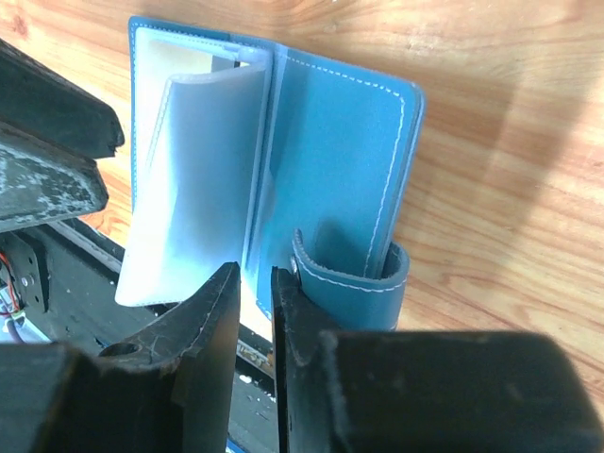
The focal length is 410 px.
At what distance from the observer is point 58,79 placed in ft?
0.324

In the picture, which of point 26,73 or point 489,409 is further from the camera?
point 26,73

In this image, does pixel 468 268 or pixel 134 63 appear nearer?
pixel 468 268

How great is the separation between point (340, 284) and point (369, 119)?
4.2 centimetres

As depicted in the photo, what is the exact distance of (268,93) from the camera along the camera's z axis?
0.451 ft

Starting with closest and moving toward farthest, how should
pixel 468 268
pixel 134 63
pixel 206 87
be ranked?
pixel 206 87
pixel 468 268
pixel 134 63

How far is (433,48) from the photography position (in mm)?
124

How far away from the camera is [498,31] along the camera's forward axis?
0.114 meters

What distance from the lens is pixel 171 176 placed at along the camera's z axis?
0.402ft

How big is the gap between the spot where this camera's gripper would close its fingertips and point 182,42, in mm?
94

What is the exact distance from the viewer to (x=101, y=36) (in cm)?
19.8

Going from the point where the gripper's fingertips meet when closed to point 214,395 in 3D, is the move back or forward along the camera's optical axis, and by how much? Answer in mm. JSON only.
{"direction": "back", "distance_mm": 55}

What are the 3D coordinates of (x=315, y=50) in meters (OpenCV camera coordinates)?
(0.005, -0.062, 0.143)

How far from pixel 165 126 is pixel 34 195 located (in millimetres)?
42

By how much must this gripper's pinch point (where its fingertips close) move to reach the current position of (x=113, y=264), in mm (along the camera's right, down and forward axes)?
(-116, 10, 129)

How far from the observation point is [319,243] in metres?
0.125

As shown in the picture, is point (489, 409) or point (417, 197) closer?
point (489, 409)

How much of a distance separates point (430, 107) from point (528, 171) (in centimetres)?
3.4

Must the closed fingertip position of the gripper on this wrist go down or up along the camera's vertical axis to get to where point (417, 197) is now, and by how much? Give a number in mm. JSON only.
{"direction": "up", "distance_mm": 27}

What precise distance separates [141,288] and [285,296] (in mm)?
63

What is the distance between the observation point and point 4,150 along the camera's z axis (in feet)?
0.258

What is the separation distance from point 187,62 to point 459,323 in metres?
0.144

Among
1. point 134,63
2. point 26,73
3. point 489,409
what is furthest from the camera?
point 134,63

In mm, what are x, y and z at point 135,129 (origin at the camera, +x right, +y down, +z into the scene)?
(-81, -47, 191)

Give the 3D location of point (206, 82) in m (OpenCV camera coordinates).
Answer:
(-0.029, -0.043, 0.120)

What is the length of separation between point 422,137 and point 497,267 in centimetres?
4.8

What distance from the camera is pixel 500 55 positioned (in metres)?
0.116
